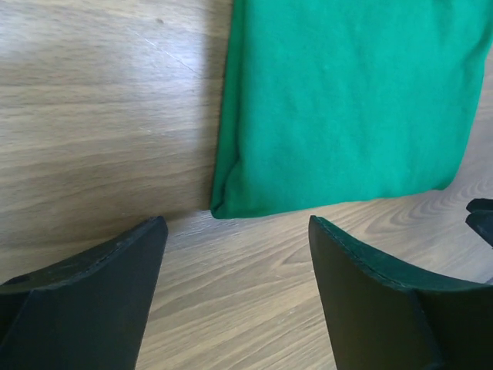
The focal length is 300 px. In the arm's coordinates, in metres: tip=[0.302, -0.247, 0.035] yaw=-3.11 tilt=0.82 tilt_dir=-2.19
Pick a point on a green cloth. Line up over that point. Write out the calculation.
Green cloth: at (351, 95)
Where the gripper would land: (226, 215)
Error right in the picture ≈ 0.086 m
Error up in the picture ≈ 0.061 m
Picture right, in the arm's axes = (cos(yaw), sin(yaw)) = (cos(-3.11), sin(-3.11)) = (-1.000, -0.032)
Picture up, in the arm's axes = (-sin(yaw), cos(yaw)) = (0.032, -1.000)
Move = error right × picture right + error up × picture up = 0.086 × (-1.000, -0.032) + 0.061 × (0.032, -1.000) = (-0.084, -0.064) m
Target = tip + move = (0.302, -0.247) + (-0.084, -0.064) = (0.218, -0.311) m
Distance to move = √((-0.084)² + (-0.064)²) = 0.106 m
Already lined up (within 0.02 m)? 0.106 ≥ 0.02, so no
